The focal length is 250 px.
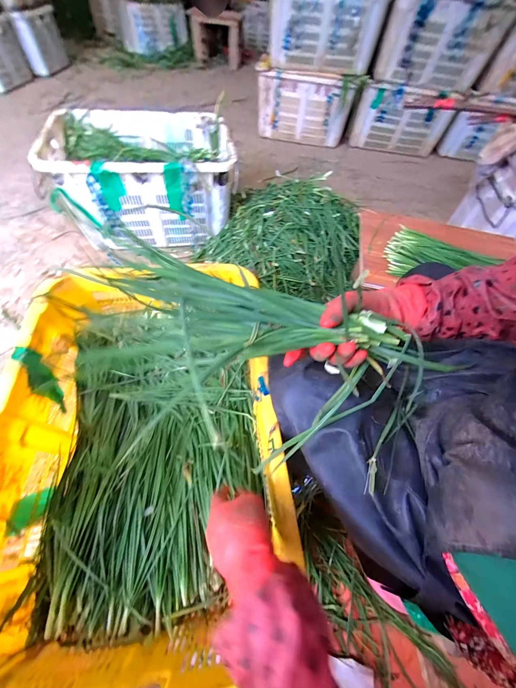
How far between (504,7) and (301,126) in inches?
44.00

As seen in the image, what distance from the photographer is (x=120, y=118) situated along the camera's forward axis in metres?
0.999

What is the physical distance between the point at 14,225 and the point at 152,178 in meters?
0.771

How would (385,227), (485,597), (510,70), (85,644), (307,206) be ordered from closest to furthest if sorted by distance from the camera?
(485,597), (85,644), (385,227), (307,206), (510,70)

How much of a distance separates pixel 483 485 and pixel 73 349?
2.373ft

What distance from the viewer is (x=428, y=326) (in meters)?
0.308

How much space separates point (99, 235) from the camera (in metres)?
1.001

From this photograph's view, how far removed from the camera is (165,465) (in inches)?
21.28

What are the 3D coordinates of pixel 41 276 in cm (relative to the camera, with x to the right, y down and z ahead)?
(-90.2, -28.3, 103.3)

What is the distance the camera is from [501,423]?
0.257m

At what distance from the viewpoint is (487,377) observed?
418 millimetres

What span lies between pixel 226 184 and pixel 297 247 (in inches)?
13.86

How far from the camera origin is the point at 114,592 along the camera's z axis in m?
0.399

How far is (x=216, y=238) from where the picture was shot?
3.568 ft

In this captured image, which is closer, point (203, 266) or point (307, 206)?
point (203, 266)

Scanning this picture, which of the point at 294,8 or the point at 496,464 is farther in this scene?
the point at 294,8

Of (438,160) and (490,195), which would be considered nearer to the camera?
(490,195)

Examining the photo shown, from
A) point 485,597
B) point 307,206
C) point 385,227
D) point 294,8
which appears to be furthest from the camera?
point 294,8

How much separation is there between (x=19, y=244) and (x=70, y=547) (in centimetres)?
122.1

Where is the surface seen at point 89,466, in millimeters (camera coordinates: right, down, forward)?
(-359, 260, 528)

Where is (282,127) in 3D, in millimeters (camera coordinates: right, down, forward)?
(164, -1449, 1661)

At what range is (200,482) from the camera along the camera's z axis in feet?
1.667

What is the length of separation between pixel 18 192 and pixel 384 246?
5.637 feet
